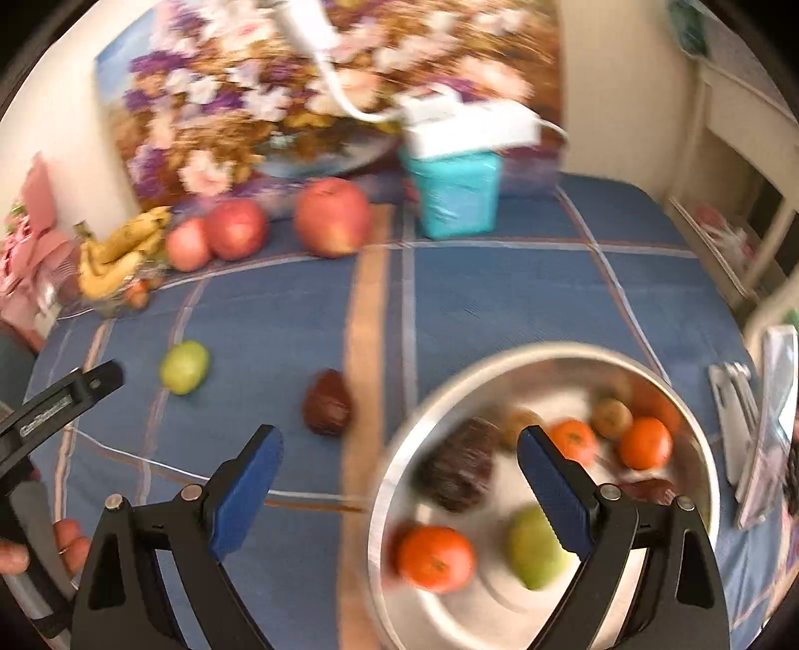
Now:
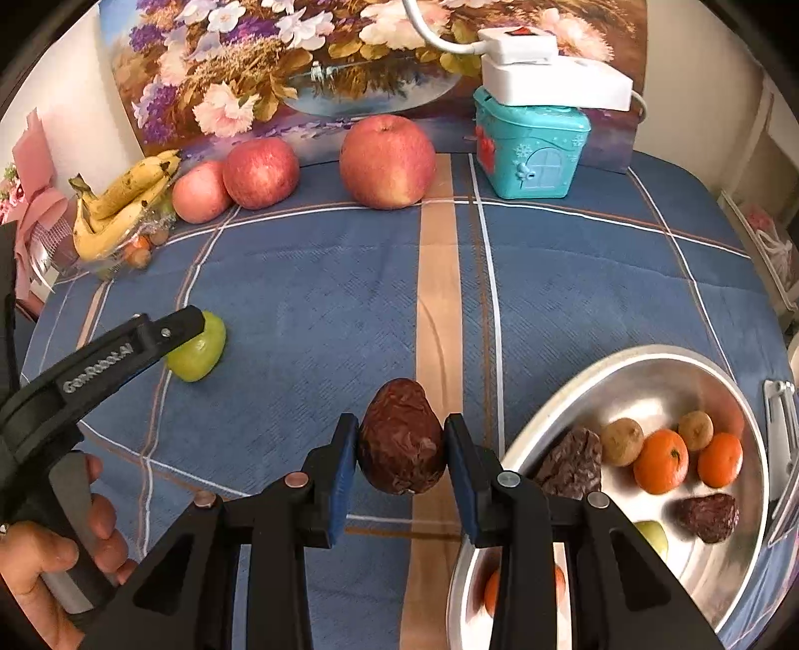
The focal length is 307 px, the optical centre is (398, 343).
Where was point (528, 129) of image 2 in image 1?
[439, 177]
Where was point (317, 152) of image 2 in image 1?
[282, 209]
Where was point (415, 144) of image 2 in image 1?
[351, 203]
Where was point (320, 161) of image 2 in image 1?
[285, 217]
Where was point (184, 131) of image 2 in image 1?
[173, 189]
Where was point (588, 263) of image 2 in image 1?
[500, 284]
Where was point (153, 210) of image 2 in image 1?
[149, 259]
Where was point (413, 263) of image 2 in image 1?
[348, 300]
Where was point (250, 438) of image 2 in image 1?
[225, 438]
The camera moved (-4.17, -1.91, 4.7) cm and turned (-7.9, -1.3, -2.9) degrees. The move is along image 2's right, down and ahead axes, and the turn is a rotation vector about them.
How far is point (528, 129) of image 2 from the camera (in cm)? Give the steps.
In image 1: (439, 177)
Lens distortion: too large to triangulate
Depth ≈ 15.7 cm
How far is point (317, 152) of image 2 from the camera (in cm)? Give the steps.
In image 1: (282, 209)
Lens distortion: too large to triangulate
Depth ≈ 26.8 cm
